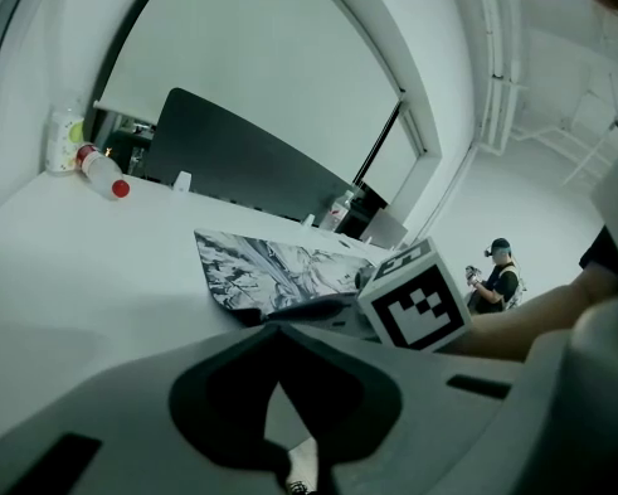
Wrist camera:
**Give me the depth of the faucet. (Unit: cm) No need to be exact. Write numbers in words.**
no faucet visible

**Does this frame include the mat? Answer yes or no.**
yes

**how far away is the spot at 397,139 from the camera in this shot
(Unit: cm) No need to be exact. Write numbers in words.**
one hundred thirty-two centimetres

